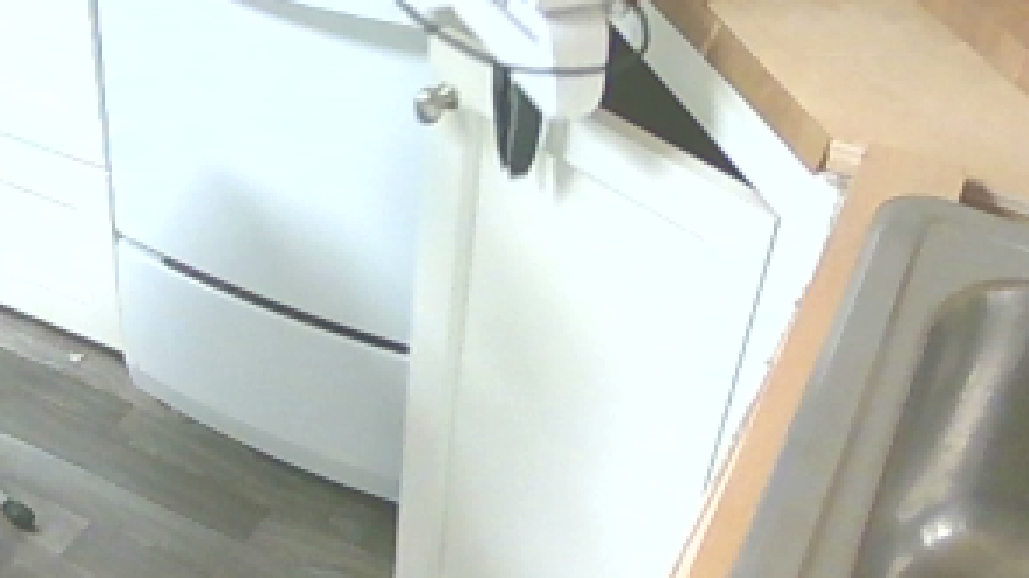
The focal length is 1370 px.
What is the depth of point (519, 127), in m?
1.05
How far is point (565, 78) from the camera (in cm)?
93.9
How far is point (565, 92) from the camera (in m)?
0.94
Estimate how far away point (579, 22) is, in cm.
92.9
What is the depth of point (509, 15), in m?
1.00
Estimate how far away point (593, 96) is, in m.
0.95
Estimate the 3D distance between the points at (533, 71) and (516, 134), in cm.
9.3
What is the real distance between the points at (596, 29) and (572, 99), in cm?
5.1
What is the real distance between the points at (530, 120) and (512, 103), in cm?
2.2
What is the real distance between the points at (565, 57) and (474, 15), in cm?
15.0
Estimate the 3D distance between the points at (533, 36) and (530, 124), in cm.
10.3
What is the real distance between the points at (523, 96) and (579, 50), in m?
0.10
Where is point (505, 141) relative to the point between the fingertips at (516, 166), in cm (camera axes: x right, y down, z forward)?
-1.0, -1.8, -2.0
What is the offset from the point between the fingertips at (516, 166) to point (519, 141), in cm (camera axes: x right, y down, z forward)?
0.0, -1.8, -2.7
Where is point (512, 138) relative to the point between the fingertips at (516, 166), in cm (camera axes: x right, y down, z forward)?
-0.6, -2.0, -3.2
